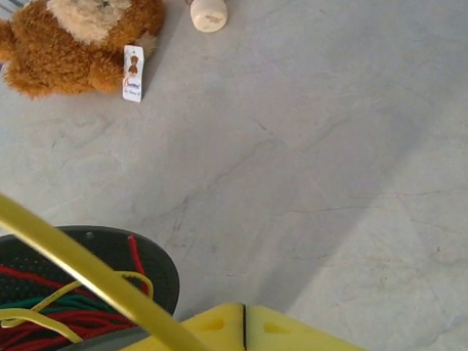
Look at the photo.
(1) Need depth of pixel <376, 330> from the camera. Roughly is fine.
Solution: 9 inches
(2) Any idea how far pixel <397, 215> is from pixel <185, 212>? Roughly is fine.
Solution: 7 inches
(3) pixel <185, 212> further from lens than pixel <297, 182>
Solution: yes
